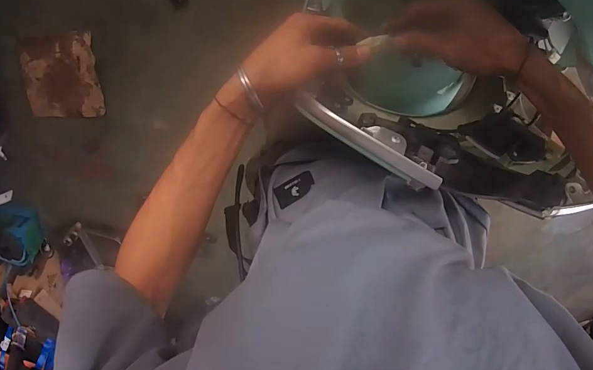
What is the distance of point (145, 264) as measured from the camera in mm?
351

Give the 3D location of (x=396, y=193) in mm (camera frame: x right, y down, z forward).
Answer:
(112, 10, 429)

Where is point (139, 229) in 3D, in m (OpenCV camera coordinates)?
(-0.154, 0.043, 0.355)

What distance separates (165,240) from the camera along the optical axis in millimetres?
352

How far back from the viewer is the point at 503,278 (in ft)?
0.98

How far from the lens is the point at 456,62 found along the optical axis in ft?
1.03

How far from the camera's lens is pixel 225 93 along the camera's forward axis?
1.101 ft

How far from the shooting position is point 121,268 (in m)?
0.36

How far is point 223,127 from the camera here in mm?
345

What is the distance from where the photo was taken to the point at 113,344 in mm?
245

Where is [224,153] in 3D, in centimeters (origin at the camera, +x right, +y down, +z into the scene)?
(-6.8, -2.9, 35.7)

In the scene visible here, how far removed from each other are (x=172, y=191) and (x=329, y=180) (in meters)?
0.17

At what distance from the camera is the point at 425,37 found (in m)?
0.33

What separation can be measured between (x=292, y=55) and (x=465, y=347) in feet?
0.91
